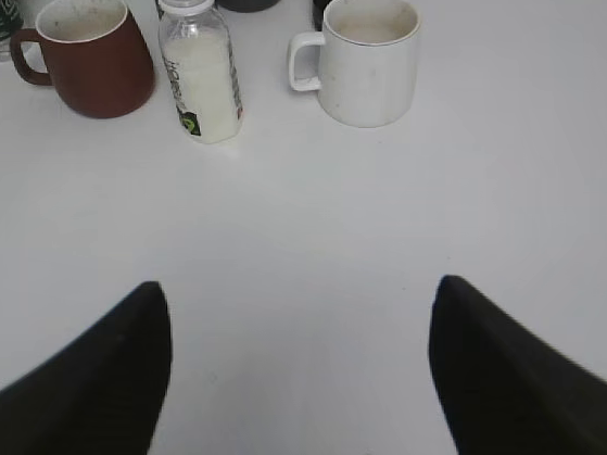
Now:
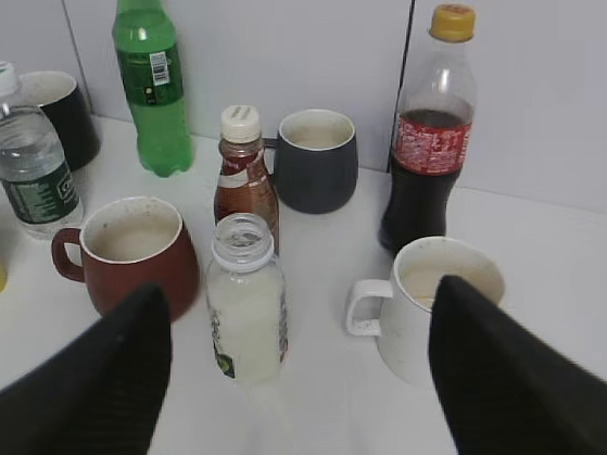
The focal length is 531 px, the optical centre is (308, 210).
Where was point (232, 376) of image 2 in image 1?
[198, 134]
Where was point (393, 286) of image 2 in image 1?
[324, 32]
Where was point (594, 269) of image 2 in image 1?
[502, 23]
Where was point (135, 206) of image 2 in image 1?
[79, 3]
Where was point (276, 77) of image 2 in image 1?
out of view
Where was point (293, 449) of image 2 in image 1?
[259, 178]
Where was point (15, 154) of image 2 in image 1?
out of view
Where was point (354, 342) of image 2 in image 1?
[300, 103]
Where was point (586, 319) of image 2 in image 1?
[495, 60]
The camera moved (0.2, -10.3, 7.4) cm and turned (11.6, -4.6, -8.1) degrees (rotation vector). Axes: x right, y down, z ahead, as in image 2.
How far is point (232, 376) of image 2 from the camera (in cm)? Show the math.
In image 1: (198, 134)
Lens distortion: small
With the camera's turn undone = (198, 134) rotated by (-11.6, 4.6, 8.1) degrees = (247, 231)
Disparity in y = 231 - 376 = -145 px
Pixels from centre = 231 - 210 = 21 px
Depth = (focal length × move down - pixels from centre × move ahead) / disparity = (531 × (-10.3) - 21 × 7.4) / (-145) = (-5469.3 - 155.4) / (-145) = -5624.7 / (-145) = 38.8 cm
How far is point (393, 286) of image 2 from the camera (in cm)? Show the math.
In image 1: (324, 32)
Lens distortion: small
With the camera's turn undone = (324, 32) rotated by (-11.6, 4.6, 8.1) degrees = (382, 151)
Disparity in y = 151 - 286 = -135 px
Pixels from centre = 151 - 210 = -59 px
Depth = (focal length × move down - pixels from centre × move ahead) / disparity = (531 × (-10.3) - (-59) × 7.4) / (-135) = (-5469.3 - (-436.6)) / (-135) = -5032.7 / (-135) = 37.3 cm
